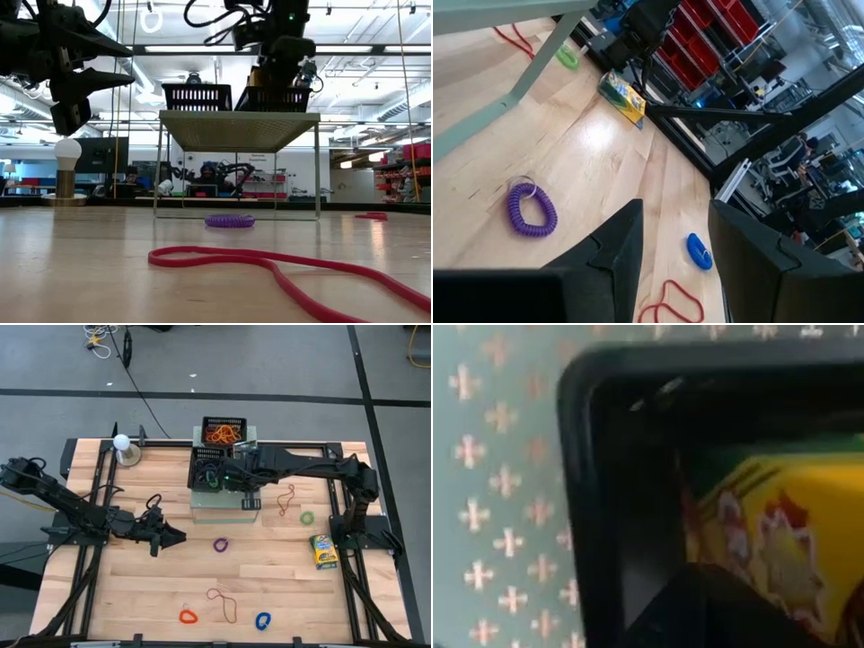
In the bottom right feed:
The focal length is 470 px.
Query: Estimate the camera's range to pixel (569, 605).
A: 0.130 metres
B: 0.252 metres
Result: A
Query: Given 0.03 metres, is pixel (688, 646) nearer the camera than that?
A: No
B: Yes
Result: A
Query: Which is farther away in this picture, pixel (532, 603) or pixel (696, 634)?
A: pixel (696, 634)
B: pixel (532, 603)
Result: B
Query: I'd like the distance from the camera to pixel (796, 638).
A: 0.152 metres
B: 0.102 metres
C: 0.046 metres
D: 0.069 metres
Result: D
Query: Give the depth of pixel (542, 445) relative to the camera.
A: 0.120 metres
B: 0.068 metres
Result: A
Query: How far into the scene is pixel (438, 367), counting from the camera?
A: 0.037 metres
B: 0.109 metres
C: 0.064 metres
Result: B
